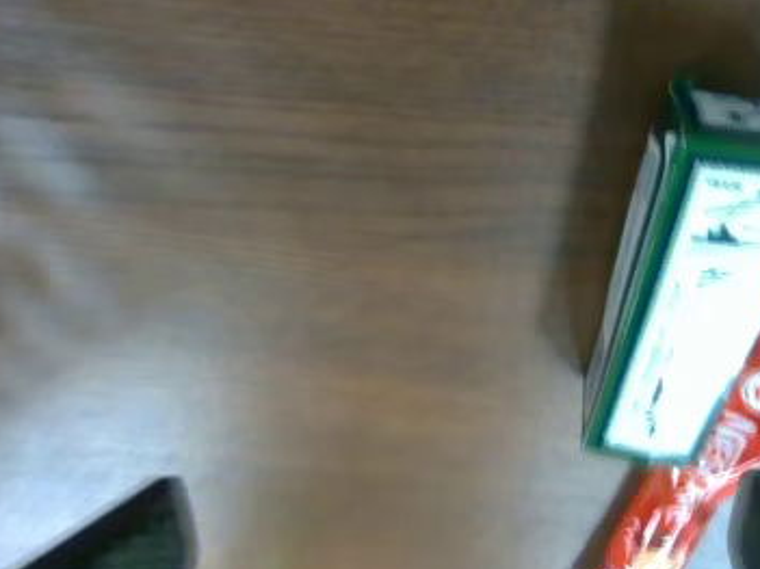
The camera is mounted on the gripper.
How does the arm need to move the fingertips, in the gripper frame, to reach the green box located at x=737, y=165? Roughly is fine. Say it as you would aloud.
Five centimetres to the right, three centimetres up, six centimetres forward.

